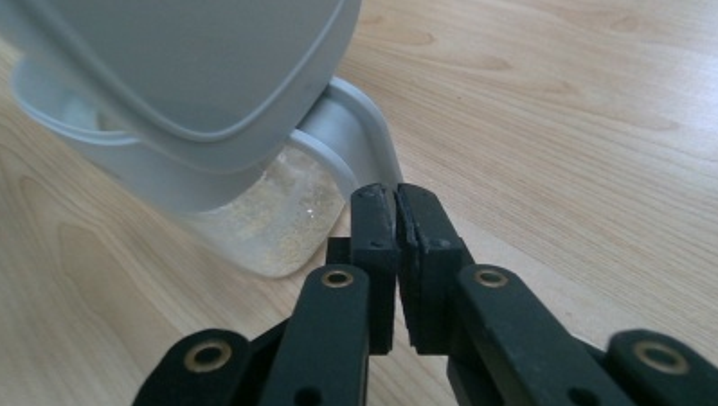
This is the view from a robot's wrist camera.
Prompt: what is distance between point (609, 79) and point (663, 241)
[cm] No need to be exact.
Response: Around 9 centimeters.

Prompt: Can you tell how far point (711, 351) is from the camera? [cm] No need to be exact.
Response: The depth is 13 centimeters.

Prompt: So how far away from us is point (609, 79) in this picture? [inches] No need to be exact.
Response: 8 inches.

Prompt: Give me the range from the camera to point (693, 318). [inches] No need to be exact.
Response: Looks like 6 inches.

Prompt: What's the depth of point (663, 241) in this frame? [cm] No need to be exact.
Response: It's roughly 15 centimeters from the lens.

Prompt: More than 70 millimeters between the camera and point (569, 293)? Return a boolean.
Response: True

